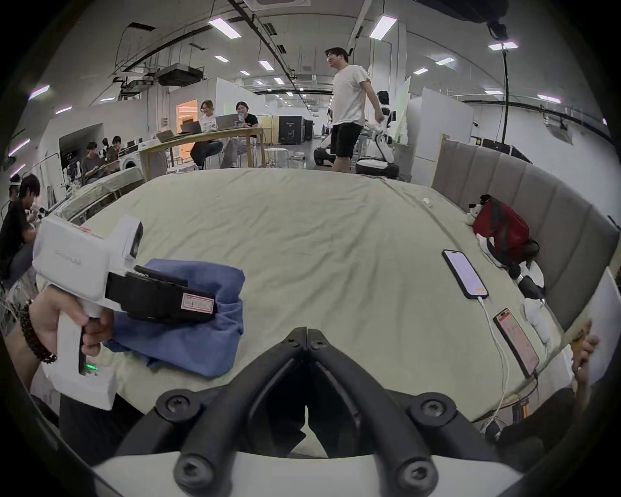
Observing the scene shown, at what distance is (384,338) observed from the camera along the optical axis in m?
0.224

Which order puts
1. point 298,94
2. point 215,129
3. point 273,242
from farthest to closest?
point 298,94 → point 215,129 → point 273,242

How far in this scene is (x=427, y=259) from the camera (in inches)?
14.80

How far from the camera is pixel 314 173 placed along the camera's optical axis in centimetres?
93.8

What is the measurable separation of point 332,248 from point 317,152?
3.497 metres

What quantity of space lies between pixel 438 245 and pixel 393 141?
10.015 ft

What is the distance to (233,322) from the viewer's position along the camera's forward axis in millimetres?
193

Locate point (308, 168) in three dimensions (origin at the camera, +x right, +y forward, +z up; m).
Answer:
(-0.050, 3.227, 1.490)

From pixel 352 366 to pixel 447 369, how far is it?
0.239 metres

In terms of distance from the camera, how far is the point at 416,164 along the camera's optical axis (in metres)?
2.510

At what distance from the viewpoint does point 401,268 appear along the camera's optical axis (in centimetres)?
34.8

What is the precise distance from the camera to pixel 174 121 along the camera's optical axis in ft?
15.510

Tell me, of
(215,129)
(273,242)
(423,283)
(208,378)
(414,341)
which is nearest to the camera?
(208,378)

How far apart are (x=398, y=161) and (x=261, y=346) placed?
381.4 cm

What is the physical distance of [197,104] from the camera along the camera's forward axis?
4.491 meters

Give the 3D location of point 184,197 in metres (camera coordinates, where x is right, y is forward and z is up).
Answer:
(-0.508, 0.613, 0.206)

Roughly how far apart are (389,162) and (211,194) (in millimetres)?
2832

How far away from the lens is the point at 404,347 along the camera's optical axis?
0.696 feet

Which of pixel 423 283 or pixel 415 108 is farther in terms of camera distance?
pixel 415 108

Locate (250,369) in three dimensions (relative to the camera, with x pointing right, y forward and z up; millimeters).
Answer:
(-25, 64, -50)

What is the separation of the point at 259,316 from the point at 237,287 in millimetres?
62

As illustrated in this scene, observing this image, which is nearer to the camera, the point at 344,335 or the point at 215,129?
the point at 344,335
